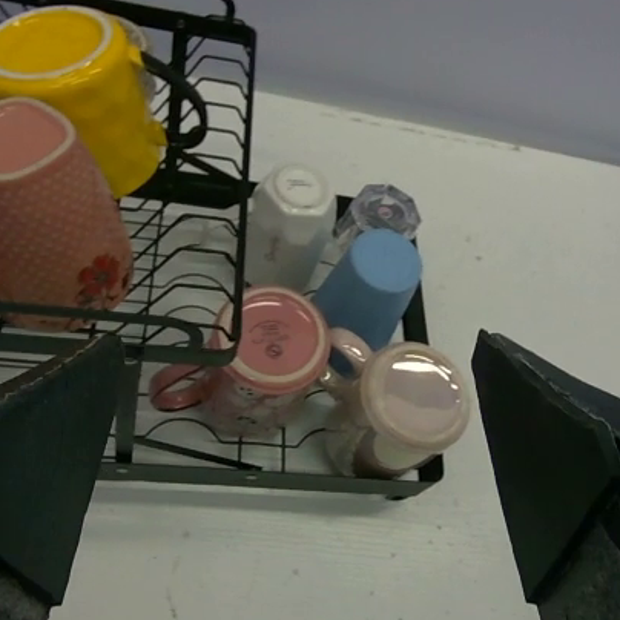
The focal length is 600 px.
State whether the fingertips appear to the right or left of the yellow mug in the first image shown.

right

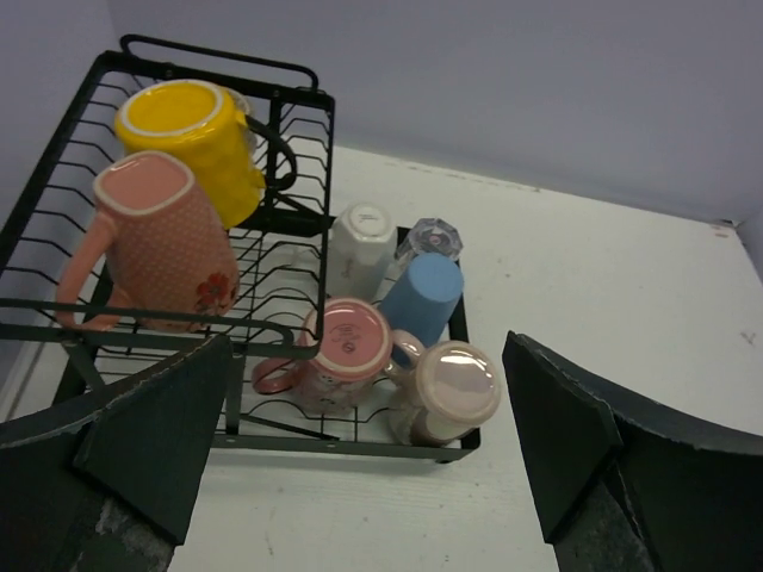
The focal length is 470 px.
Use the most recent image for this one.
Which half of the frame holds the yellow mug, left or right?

left

